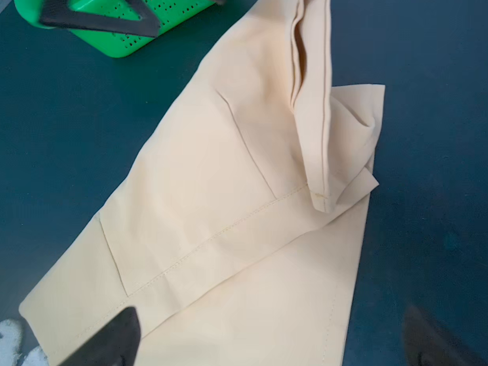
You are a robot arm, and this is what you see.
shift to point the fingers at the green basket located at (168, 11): left 12.5 cm, up 10.4 cm
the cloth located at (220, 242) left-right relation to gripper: left
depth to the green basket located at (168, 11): 34.7 cm
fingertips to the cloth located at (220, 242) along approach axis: 14.1 cm
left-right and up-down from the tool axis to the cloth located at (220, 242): left 4.3 cm, down 8.8 cm
